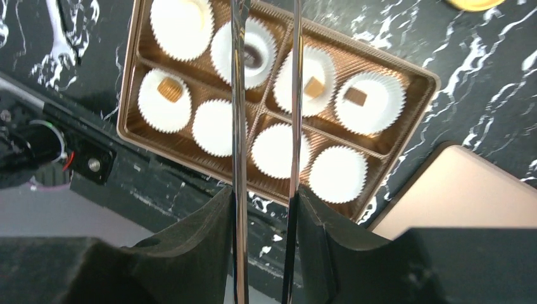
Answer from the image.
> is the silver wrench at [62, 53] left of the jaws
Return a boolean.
True
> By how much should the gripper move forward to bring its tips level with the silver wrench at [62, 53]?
Around 10.6 in.
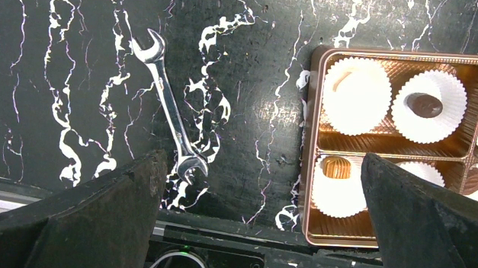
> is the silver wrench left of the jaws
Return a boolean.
True
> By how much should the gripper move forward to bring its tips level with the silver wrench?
Around 7.3 in.
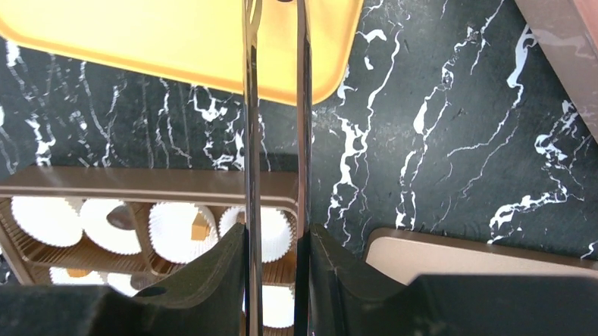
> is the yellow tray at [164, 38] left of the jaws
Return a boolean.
True
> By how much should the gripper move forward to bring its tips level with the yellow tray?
Around 7.3 in.
